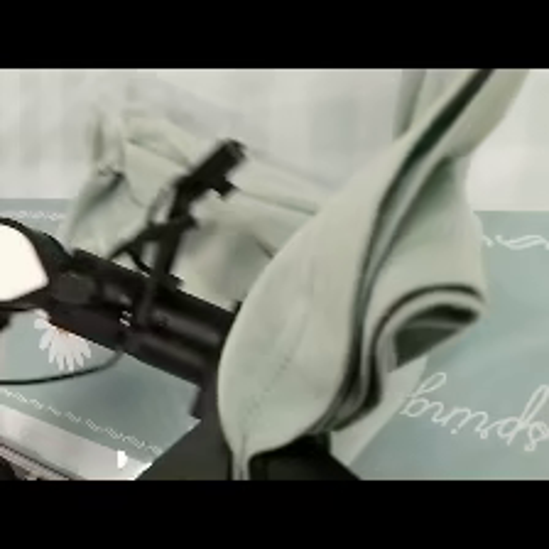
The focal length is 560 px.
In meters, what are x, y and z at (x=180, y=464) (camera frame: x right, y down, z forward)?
(-0.014, 0.039, 0.138)

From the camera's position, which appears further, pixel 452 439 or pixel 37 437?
pixel 37 437

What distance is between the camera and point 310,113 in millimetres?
439

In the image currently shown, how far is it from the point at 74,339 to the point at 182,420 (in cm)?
17.7

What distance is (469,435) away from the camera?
0.389 metres

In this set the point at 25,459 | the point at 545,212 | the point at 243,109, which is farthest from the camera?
the point at 25,459

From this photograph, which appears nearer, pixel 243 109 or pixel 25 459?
pixel 243 109

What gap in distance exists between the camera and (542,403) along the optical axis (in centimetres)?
36.1

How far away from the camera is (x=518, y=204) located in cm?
36.0

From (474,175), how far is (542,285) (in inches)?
3.31

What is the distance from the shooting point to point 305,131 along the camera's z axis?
1.457 ft

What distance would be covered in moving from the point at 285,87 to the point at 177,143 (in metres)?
0.113

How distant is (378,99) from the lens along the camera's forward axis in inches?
15.93

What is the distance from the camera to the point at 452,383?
1.294 feet

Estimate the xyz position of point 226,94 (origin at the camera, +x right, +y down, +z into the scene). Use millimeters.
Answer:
(-10, -181, 483)

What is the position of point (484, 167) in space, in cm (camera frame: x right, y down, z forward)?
(16.1, -9.0, 36.9)

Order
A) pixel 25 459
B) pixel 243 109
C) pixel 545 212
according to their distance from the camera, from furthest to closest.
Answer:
pixel 25 459 > pixel 243 109 > pixel 545 212

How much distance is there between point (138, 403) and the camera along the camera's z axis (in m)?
0.592

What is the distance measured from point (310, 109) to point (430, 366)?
21.6 centimetres

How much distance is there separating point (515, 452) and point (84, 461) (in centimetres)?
46.9

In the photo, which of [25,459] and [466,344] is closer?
[466,344]

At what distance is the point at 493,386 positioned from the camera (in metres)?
0.378
